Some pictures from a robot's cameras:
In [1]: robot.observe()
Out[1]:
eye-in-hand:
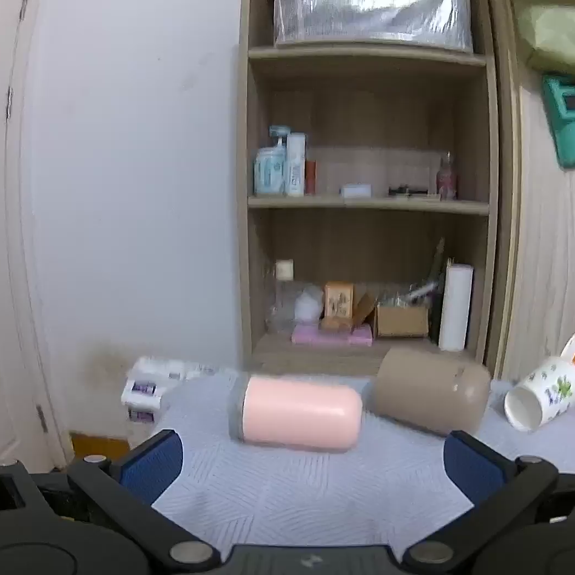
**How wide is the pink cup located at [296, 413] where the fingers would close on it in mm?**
61

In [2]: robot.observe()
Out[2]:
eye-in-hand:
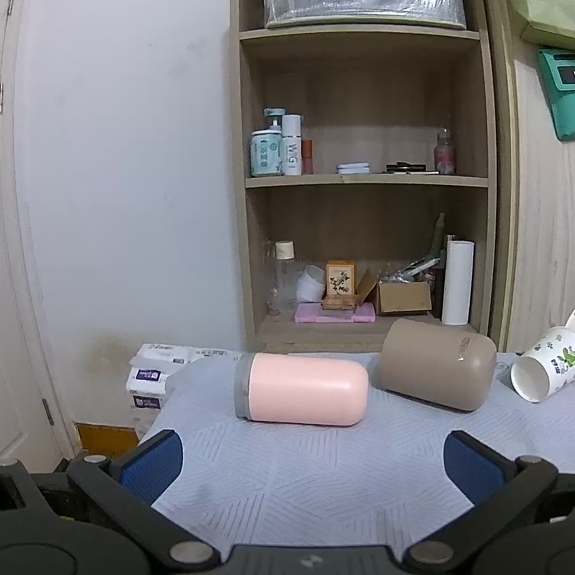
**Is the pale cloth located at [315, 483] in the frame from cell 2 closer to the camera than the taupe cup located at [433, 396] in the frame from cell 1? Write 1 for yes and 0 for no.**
1

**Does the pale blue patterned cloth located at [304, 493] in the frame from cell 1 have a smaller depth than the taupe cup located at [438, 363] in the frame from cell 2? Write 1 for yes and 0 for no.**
1

